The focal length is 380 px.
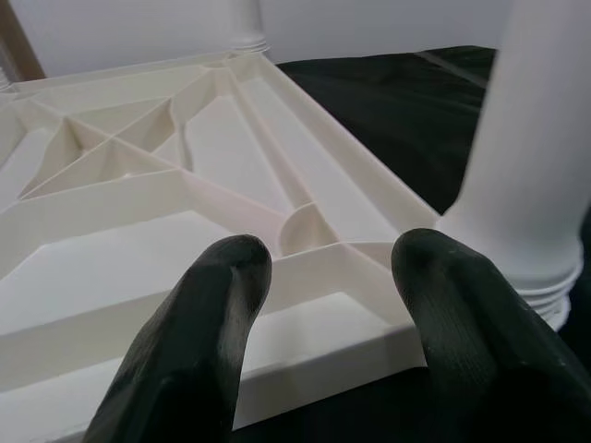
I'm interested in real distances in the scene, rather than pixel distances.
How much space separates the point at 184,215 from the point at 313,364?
4.97 inches

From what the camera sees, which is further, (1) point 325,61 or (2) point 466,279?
(1) point 325,61

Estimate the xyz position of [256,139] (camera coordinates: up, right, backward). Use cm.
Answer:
(6.0, -3.1, -28.9)

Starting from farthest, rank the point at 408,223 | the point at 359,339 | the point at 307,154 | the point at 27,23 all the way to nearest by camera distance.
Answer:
the point at 27,23, the point at 307,154, the point at 408,223, the point at 359,339

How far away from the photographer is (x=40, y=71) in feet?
1.504

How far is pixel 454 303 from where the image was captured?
69 millimetres

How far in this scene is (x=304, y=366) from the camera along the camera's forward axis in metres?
0.127

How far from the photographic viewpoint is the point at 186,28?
44.6cm

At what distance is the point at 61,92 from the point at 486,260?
428mm

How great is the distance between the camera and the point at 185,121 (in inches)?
12.63

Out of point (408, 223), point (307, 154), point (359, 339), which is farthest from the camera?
point (307, 154)

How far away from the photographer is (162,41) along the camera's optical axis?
0.453m

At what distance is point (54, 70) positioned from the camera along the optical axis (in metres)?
0.460

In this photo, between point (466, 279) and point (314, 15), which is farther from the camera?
point (314, 15)

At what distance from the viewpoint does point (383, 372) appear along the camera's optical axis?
0.139m

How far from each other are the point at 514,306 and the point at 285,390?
90 mm

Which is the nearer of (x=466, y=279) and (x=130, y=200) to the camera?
(x=466, y=279)

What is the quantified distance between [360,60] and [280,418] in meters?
0.455

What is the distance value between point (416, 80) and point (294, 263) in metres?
0.337

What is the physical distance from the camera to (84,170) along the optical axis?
0.244 m

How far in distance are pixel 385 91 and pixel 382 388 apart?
12.52 inches

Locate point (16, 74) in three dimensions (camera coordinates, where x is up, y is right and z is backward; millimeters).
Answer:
(156, -304, -409)

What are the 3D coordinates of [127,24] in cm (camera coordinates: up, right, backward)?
(22.8, -19.9, -44.3)
